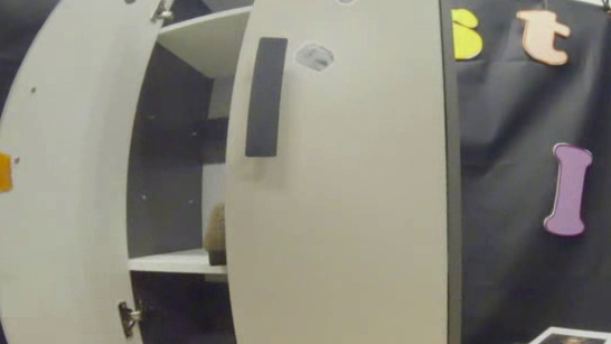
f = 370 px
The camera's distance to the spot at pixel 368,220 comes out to 0.383 metres.
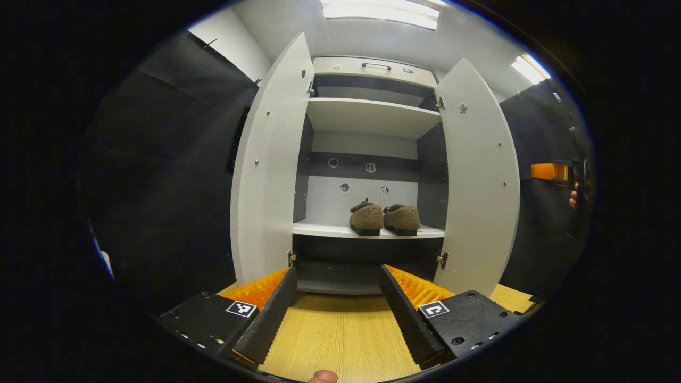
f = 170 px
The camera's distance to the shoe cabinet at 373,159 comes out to 0.743 metres.
